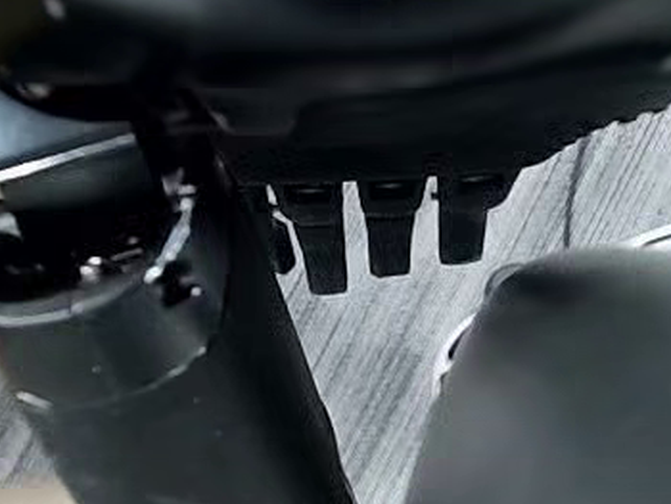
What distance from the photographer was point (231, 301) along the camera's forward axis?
0.065 metres

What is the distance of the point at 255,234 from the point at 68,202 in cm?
2.1

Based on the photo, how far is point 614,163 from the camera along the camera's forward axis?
0.574m

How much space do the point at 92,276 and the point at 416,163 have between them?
4.3cm

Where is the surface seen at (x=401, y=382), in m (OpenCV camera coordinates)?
(0.065, 0.128, 0.560)

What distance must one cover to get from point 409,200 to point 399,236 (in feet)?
0.071

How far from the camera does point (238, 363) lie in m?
0.067

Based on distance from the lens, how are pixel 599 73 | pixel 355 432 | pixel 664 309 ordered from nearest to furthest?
pixel 599 73 < pixel 664 309 < pixel 355 432

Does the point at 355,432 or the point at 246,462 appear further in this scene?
the point at 355,432

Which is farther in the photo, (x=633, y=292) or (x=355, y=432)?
(x=355, y=432)

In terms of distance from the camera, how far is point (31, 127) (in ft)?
0.195

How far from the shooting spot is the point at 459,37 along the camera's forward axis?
56mm

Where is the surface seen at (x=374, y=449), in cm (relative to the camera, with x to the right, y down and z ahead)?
(3.8, 19.3, 54.8)

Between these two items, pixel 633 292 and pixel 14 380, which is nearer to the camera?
pixel 14 380

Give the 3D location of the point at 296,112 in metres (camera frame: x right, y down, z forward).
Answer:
(-0.004, -0.015, 0.063)

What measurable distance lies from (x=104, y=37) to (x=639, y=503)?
7.9cm

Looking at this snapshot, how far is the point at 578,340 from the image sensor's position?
0.331 ft

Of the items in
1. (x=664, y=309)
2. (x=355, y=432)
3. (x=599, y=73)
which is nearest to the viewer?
(x=599, y=73)

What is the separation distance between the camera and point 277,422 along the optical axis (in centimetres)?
7.2

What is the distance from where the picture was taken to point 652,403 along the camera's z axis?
8.5 centimetres

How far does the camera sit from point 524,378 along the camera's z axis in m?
0.097
